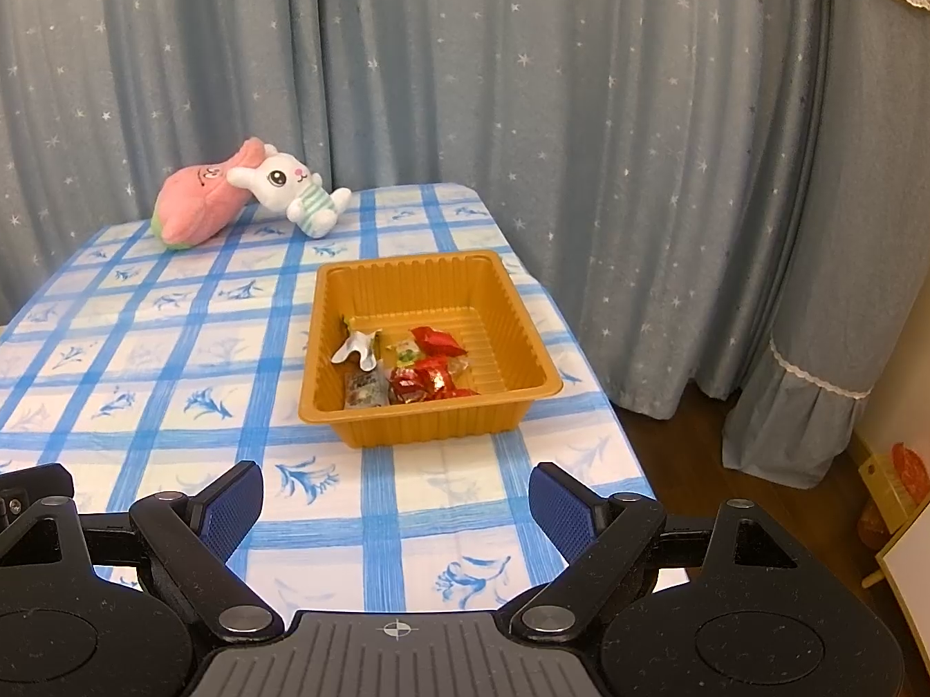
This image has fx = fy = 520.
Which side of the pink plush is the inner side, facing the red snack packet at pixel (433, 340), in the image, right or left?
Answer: right
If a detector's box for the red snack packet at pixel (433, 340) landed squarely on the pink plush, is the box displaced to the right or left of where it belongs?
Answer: left
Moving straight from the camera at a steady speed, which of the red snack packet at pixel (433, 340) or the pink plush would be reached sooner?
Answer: the red snack packet
